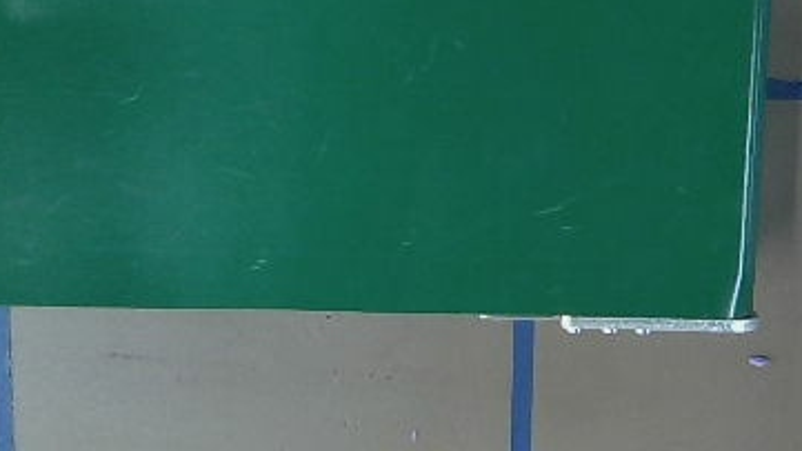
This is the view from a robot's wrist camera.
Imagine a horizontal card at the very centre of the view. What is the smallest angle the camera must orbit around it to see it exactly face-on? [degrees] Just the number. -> 13
